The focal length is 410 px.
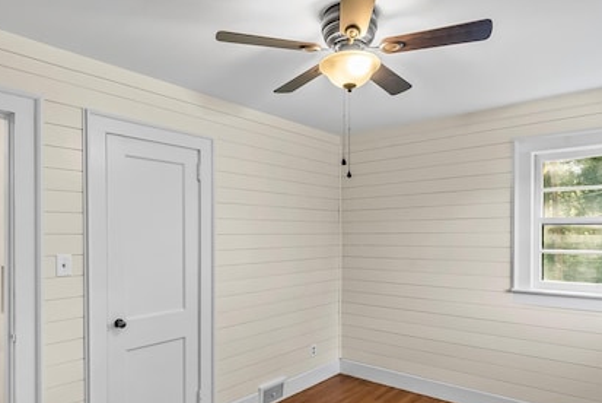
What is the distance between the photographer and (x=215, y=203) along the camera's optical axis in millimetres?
3185

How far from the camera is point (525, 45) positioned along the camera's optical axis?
2375 mm

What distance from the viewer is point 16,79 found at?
227 cm

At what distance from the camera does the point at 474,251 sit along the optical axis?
352cm

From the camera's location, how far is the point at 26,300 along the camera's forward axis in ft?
7.23

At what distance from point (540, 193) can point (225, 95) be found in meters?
2.64

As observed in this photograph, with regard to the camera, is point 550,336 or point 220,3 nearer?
point 220,3

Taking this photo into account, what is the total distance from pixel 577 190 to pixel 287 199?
7.79 feet

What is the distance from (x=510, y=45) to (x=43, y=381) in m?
3.23

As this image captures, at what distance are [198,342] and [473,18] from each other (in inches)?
106

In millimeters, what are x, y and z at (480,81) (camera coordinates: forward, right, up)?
(2893, 1239, 816)

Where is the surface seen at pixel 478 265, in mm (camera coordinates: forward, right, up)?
(3490, 1543, -560)

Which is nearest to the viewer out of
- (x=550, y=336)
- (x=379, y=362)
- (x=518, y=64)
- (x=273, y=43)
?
(x=273, y=43)

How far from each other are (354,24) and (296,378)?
319 centimetres

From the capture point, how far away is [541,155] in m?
3.34

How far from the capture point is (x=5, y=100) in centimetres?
222

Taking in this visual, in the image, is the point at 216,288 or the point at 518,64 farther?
the point at 216,288

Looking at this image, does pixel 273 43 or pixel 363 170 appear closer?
pixel 273 43

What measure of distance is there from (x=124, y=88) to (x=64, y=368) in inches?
69.1

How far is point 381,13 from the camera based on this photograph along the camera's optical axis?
2.04 metres

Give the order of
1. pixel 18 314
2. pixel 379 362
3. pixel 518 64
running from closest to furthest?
1. pixel 18 314
2. pixel 518 64
3. pixel 379 362

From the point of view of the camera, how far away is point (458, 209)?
3.63 meters

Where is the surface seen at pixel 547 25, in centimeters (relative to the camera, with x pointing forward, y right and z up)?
(216, 125, 88)
